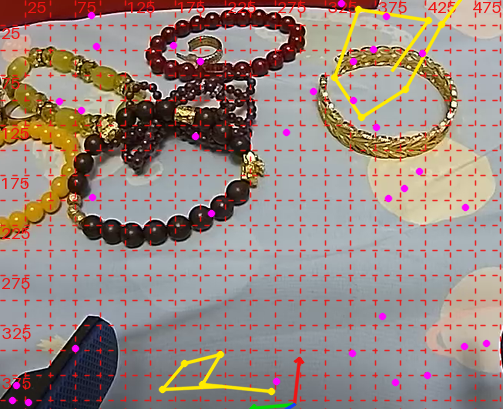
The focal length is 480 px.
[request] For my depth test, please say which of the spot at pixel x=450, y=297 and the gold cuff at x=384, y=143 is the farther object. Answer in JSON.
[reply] {"value": "gold cuff at x=384, y=143"}
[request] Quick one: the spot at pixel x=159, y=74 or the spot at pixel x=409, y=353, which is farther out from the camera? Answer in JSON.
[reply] {"value": "spot at pixel x=159, y=74"}
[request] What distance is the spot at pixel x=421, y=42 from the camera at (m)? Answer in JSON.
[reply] {"value_m": 0.205}
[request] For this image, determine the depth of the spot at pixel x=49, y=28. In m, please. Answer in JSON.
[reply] {"value_m": 0.236}
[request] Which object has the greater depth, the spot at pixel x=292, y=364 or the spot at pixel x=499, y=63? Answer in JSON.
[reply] {"value": "spot at pixel x=499, y=63"}
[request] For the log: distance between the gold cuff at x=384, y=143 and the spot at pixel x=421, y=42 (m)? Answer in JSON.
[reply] {"value_m": 0.073}
